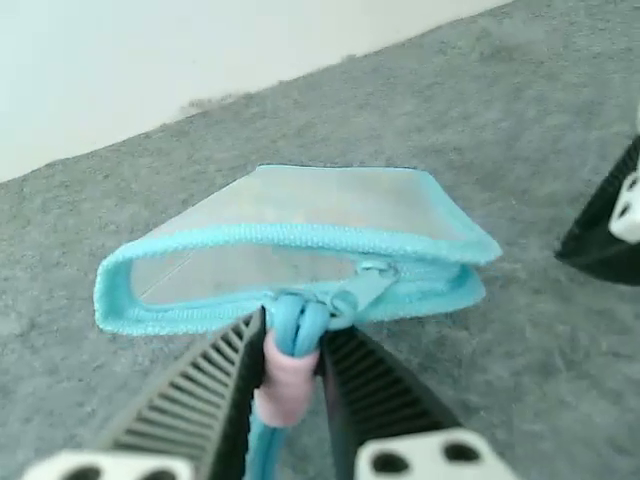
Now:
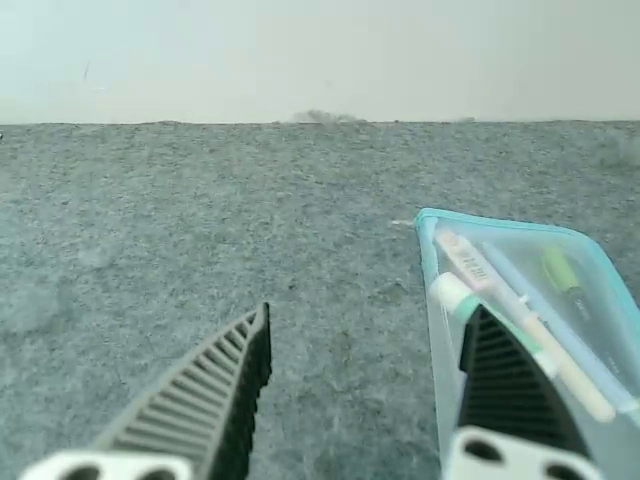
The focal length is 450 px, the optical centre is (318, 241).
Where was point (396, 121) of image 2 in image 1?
[280, 82]
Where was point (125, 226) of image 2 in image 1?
[37, 282]
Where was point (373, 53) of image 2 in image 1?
[231, 23]
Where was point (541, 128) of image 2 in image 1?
[420, 41]
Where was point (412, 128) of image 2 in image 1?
[298, 84]
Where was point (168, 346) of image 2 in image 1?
[110, 383]
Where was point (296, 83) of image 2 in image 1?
[167, 79]
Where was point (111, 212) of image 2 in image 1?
[19, 273]
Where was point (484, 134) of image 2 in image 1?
[369, 66]
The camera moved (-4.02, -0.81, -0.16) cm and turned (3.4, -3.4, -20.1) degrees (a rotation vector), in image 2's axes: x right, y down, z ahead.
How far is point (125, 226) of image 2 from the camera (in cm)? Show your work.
Match in image 1: (37, 282)
Lens distortion: small
With the camera's turn undone = (37, 282) rotated by (-3.4, 3.4, 20.1) degrees = (71, 215)
Parallax in x = 71 − 125 = -54 px
Pixels from centre = 71 − 318 = -247 px
Depth = (focal length × move right − pixels from centre × move ahead) ÷ parallax = (450 × (-4.02) − (-247) × (-0.16)) ÷ (-54) = (-1809 − 39.52) ÷ (-54) = -1848.52 ÷ (-54) = 34.2 cm
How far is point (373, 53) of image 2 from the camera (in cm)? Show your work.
Match in image 1: (231, 23)
Lens distortion: small
With the camera's turn undone = (231, 23) rotated by (-3.4, 3.4, 20.1) degrees = (333, 44)
Parallax in x = 333 − 373 = -40 px
Pixels from centre = 333 − 318 = 15 px
Depth = (focal length × move right − pixels from centre × move ahead) ÷ parallax = (450 × (-4.02) − 15 × (-0.16)) ÷ (-40) = (-1809 − (-2.4)) ÷ (-40) = -1806.6 ÷ (-40) = 45.2 cm
